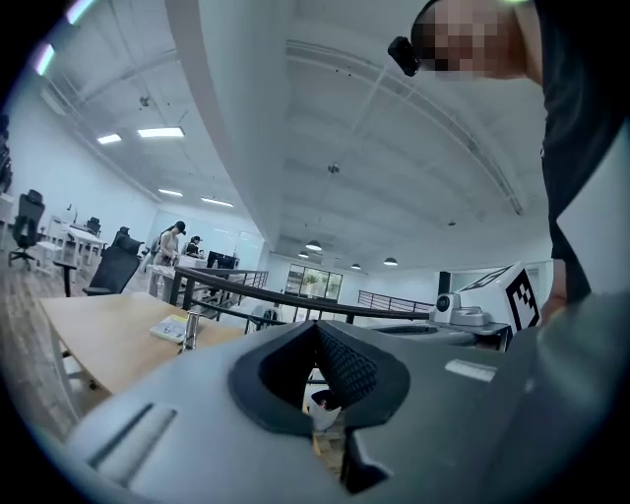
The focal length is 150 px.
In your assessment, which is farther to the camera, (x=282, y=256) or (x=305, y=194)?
(x=282, y=256)

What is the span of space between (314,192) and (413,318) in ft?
12.254

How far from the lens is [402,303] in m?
5.437

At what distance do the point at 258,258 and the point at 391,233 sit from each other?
5105 mm

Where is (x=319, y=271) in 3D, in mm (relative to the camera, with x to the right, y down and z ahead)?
(194, 1076, 6962)

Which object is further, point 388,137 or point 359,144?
point 359,144

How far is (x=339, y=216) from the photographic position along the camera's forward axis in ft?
16.662

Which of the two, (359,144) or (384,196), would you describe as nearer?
(359,144)

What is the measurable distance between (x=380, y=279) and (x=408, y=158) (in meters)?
5.616

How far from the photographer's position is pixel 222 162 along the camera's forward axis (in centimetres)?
128.4

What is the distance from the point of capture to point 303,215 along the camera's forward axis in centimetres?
560.6

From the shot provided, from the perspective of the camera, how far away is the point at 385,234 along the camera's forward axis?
5.592 metres

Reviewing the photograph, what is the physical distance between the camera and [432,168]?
7.249 ft

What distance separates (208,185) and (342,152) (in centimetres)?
439.0

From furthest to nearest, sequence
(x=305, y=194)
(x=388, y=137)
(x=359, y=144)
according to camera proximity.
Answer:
(x=305, y=194) > (x=359, y=144) > (x=388, y=137)

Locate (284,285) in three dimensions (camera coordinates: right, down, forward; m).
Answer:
(-1.384, 1.714, 6.592)

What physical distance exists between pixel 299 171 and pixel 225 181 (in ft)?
7.790

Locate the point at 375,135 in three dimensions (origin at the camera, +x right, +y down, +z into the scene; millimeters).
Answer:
(993, -1870, 2007)

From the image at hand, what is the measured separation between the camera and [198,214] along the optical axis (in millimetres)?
4689

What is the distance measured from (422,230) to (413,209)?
4.715 feet

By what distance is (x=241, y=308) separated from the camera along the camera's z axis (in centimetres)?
322.1

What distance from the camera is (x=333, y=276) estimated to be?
702.5cm

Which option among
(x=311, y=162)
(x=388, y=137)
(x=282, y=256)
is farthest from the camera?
(x=282, y=256)
